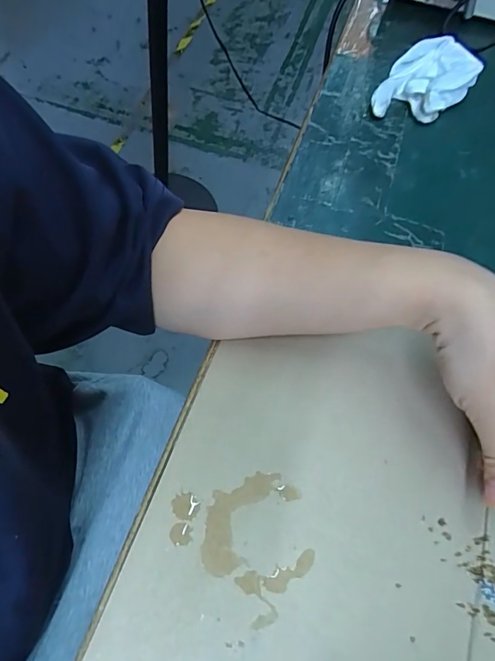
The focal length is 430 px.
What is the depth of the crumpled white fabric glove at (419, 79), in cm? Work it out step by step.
Endpoints: (448, 35), (378, 118)
Physical size ~ 10.5 cm
Size in pixels = sqrt((448 - 378)**2 + (118 - 35)**2) = 109 px
Depth = focal length * physical size / size in pixels = 430 * 10.5 / 109 = 41.4 cm
